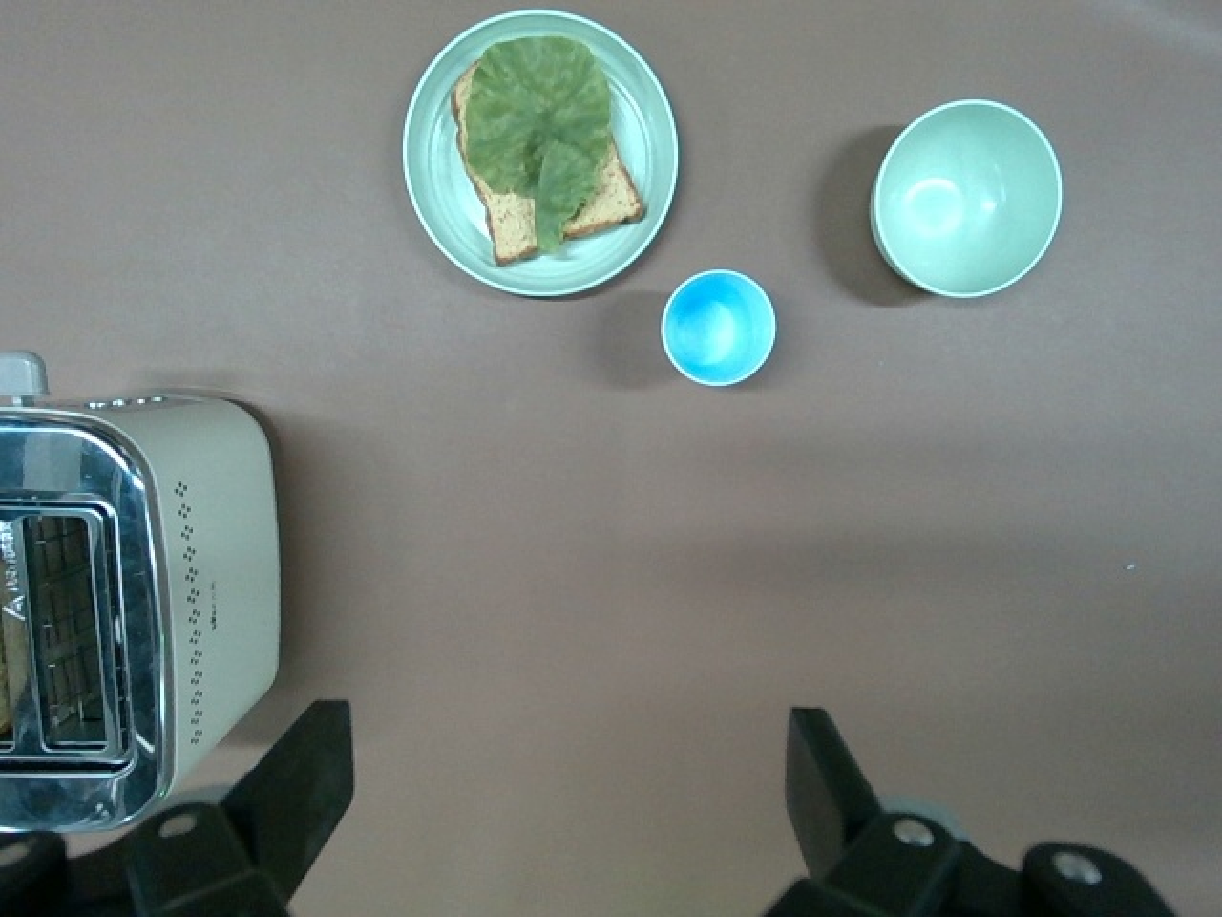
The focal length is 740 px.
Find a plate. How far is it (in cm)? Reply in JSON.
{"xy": [430, 153], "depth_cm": 53.8}
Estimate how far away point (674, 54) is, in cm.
54.9
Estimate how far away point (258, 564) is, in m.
0.540
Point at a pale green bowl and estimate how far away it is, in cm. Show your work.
Position in the image: (967, 197)
Opposite edges: (967, 102), (967, 297)
Span in pixels = 297 − 102 = 195 px
Physical span ≈ 13.5 cm
Depth = focal length × physical span ÷ span in pixels = 740 × 13.5 ÷ 195 = 51.2 cm
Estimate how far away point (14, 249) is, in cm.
55.3
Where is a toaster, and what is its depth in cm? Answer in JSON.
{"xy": [212, 575], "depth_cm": 47.3}
